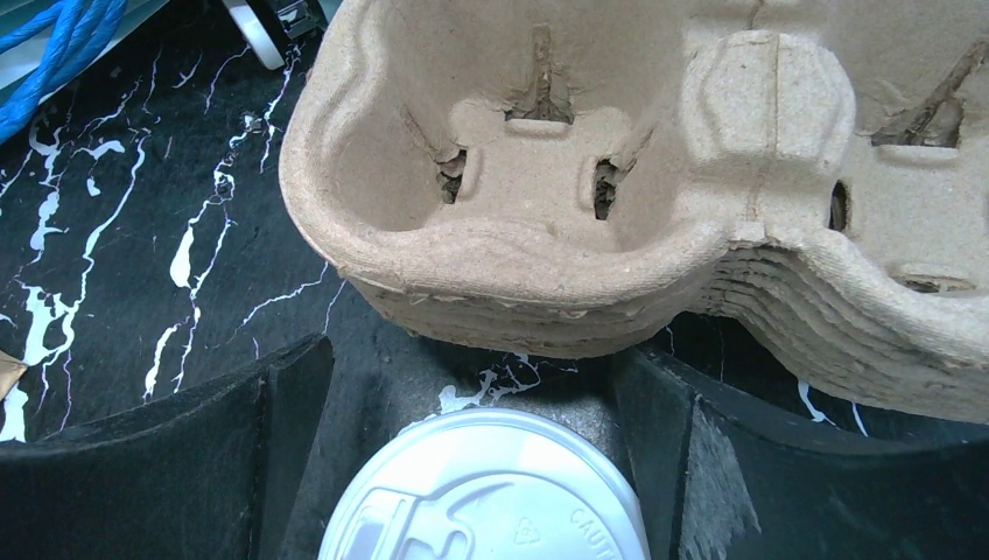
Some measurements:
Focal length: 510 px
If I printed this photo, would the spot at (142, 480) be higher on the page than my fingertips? no
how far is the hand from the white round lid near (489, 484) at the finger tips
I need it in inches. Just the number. 1.8
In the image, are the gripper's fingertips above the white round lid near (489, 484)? yes
